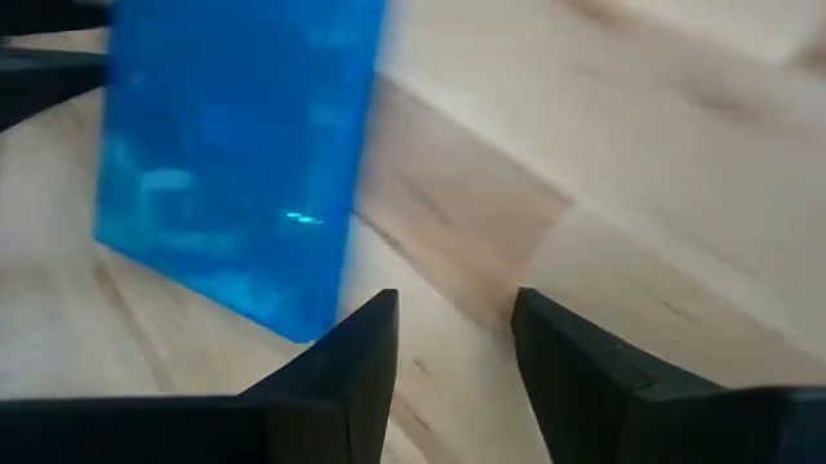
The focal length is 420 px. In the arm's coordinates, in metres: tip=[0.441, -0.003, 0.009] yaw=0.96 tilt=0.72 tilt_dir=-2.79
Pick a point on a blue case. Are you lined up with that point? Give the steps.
Blue case: pixel (241, 75)
Spot straight below the gripper: (483, 297)
Error right in the image ≈ -0.102 m
Error up in the image ≈ 0.083 m
Image right, in the arm's axes = (cos(yaw), sin(yaw)) = (cos(0.96), sin(0.96)) = (0.574, 0.819)
Image up, in the arm's axes = (-sin(yaw), cos(yaw)) = (-0.819, 0.574)
Move = error right × image right + error up × image up = -0.102 × (0.574, 0.819) + 0.083 × (-0.819, 0.574) = (-0.127, -0.036) m
Goal = tip + move = (0.441, -0.003) + (-0.127, -0.036) = (0.314, -0.039) m
Length of the move = √((-0.127)² + (-0.036)²) = 0.132 m
Lined up (within 0.02 m)? 0.132 ≥ 0.02, so no
